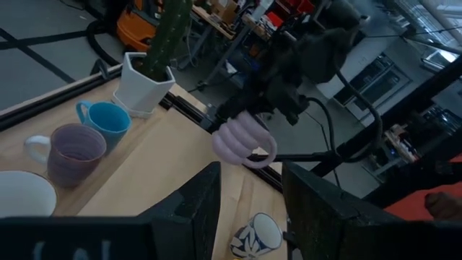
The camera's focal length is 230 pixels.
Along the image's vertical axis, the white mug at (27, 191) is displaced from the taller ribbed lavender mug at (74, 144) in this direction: down.
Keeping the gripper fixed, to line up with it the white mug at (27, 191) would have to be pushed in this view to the right.
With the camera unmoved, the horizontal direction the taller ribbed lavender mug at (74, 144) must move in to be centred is right.
